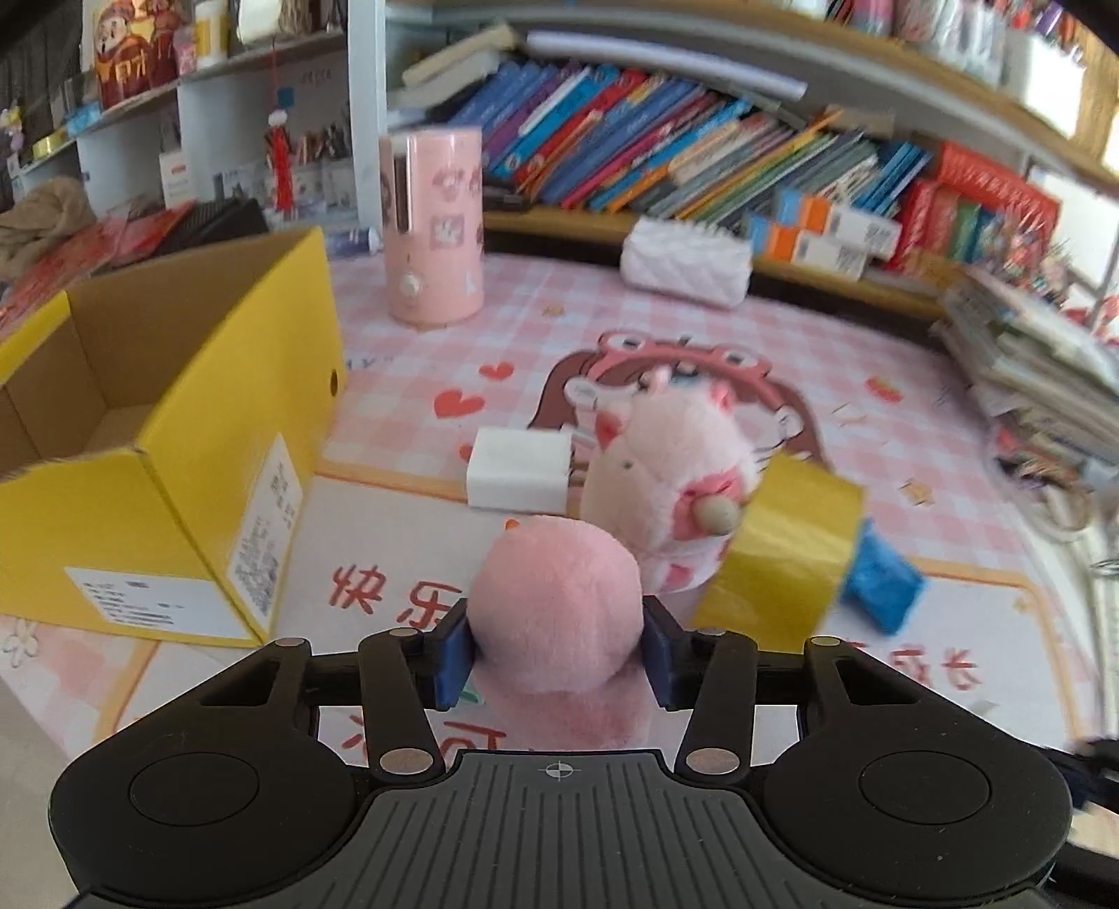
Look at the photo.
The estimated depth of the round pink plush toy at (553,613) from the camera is 11 cm.
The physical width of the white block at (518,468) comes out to 5 cm.
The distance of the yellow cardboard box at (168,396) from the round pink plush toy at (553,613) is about 14 cm.
